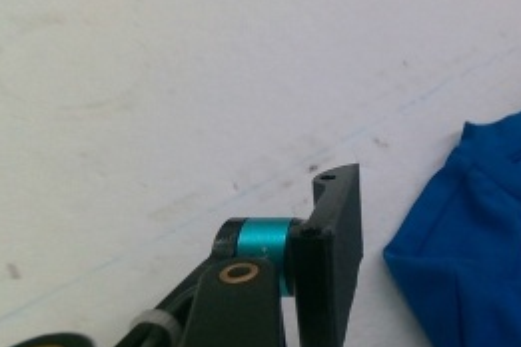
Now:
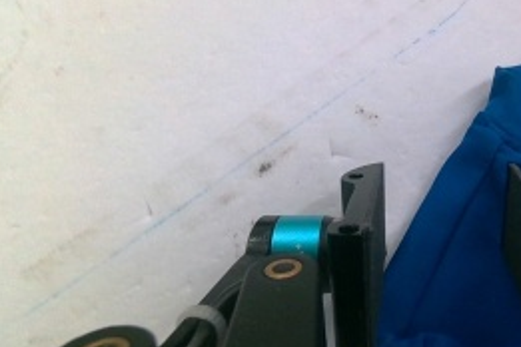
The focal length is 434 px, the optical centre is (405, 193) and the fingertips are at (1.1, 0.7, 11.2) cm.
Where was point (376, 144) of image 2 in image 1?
[386, 162]
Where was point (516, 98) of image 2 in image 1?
[478, 141]
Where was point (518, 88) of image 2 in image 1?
[479, 135]
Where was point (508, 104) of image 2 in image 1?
[474, 143]
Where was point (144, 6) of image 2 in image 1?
[229, 57]
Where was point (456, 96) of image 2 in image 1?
[438, 138]
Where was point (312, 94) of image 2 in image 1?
[344, 126]
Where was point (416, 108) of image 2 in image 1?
[412, 143]
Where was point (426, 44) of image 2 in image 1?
[419, 105]
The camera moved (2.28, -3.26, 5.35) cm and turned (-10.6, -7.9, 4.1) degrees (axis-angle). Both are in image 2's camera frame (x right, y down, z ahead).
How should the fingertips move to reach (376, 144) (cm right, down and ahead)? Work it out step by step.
Same point in image 1: (386, 162)
Lens distortion: small
With the camera's turn undone = (386, 162) rotated by (10.6, 7.9, -4.1) degrees = (441, 78)
Disparity in y = 78 - 144 = -66 px
Pixels from centre = 78 - 193 = -115 px
Depth = (focal length * move down - pixels from centre * move ahead) / disparity = (434 * (-3.26) - (-115) * 5.35) / (-66) = (-1414.84 - (-615.25)) / (-66) = -799.59 / (-66) = 12.1 cm
Right of the camera = (x - centre x) * depth / focal length = (376 - 405) * 12.1 / 434 = -0.8 cm
Down from the camera = (y - centre y) * depth / focal length = (144 - 193) * 12.1 / 434 = -1.4 cm
From the fingertips = (right, down, depth) - fingertips = (-0.8, -1.4, 12.1) - (1.1, 0.7, 11.2) = (-1.9, -2.1, 0.9) cm
Would the fingertips close on that exact spot? maybe
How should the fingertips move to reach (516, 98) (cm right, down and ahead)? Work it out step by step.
Same point in image 1: (478, 141)
Lens distortion: small
With the camera's turn undone = (478, 141) rotated by (10.6, 7.9, -4.1) degrees = (539, 46)
Disparity in y = 46 - 98 = -52 px
Pixels from centre = 46 - 193 = -147 px
Depth = (focal length * move down - pixels from centre * move ahead) / disparity = (434 * (-3.26) - (-147) * 5.35) / (-52) = (-1414.84 - (-786.45)) / (-52) = -628.39 / (-52) = 12.1 cm
Right of the camera = (x - centre x) * depth / focal length = (516 - 405) * 12.1 / 434 = 3.1 cm
Down from the camera = (y - centre y) * depth / focal length = (98 - 193) * 12.1 / 434 = -2.6 cm
From the fingertips = (right, down, depth) - fingertips = (3.1, -2.6, 12.1) - (1.1, 0.7, 11.2) = (2.0, -3.3, 0.9) cm
Would the fingertips close on that exact spot? no
